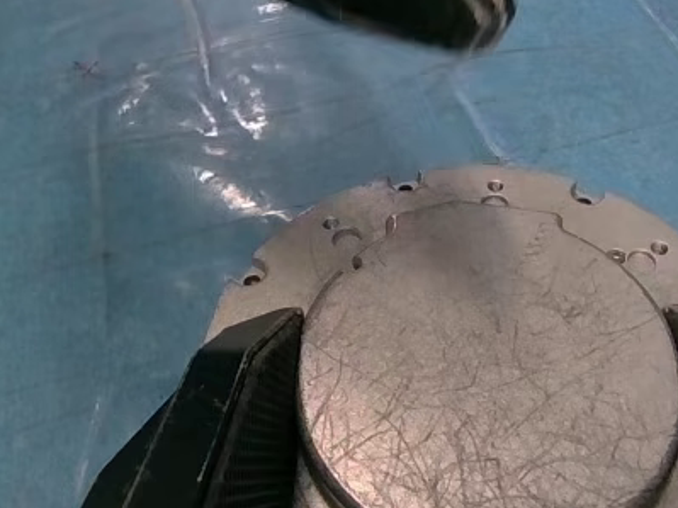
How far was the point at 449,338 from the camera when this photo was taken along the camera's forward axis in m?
0.093

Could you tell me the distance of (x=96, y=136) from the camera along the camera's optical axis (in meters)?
0.194

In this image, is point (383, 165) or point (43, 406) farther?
point (383, 165)

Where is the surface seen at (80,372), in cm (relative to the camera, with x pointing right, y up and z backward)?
(-5.4, -2.5, -14.8)

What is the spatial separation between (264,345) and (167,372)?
0.066 metres

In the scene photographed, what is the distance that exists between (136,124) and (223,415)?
0.462ft

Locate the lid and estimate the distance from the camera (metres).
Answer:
(483, 367), 0.090 metres

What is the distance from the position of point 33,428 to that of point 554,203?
11.2 centimetres

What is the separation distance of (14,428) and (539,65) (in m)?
0.166

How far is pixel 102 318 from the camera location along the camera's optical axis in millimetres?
156

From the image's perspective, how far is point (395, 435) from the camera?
0.085m

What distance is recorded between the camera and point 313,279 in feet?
0.356

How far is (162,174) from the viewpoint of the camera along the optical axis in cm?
18.2

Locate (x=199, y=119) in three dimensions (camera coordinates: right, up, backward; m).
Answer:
(-0.039, 0.038, -0.195)

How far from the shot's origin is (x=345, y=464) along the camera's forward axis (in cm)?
8.3

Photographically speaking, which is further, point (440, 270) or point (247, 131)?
point (247, 131)

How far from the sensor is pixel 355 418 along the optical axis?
0.087 meters
